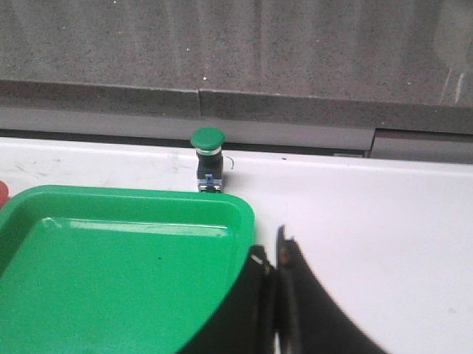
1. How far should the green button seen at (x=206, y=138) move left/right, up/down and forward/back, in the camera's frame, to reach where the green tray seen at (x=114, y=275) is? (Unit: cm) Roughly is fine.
left by 8, then down by 14, then back by 5
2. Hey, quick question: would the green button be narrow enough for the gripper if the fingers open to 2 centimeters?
no
